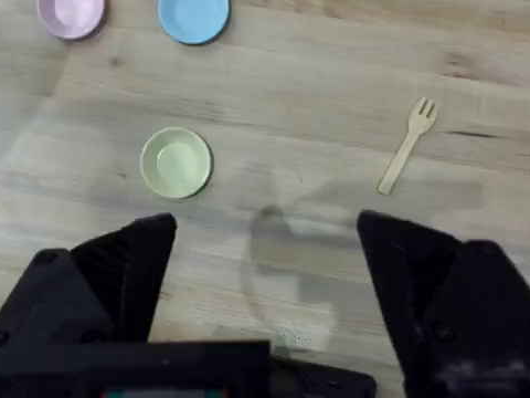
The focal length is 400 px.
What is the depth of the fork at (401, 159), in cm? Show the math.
Real size ≈ 11.4 cm
Edges: (384, 194), (431, 99)
Size in the image = √((431 − 384)² + (194 − 99)²) = 106 px
Depth = focal length × real size / size in the image = 400 × 11.4 / 106 = 43.0 cm
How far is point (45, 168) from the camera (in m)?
0.467
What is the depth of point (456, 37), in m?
0.435
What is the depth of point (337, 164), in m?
0.444
